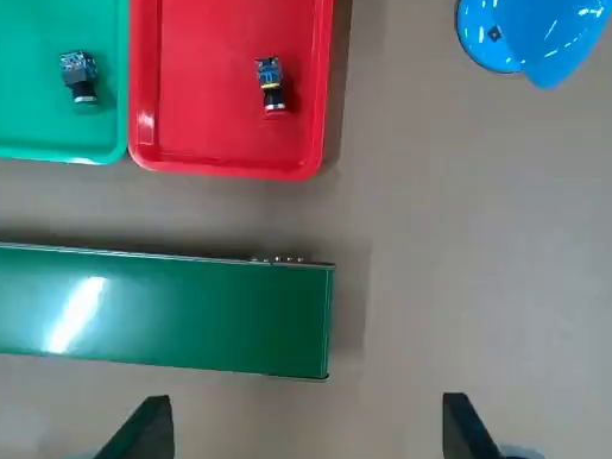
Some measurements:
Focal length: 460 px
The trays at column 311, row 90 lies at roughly 24.8 inches from the camera.
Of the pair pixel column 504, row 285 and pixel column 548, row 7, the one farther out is pixel column 504, row 285.
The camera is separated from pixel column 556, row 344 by 25.4 inches.
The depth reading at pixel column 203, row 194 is 26.3 inches.
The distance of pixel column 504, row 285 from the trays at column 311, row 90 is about 15.2 inches.
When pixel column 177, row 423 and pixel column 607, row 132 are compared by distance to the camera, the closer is pixel column 607, row 132.
